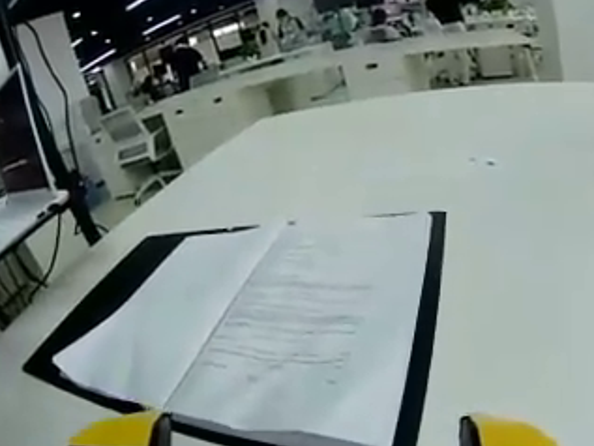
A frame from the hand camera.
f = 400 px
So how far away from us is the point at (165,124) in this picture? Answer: 3.114 m
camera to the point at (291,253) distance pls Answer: 0.442 m
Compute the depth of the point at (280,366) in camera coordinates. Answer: 0.296 m
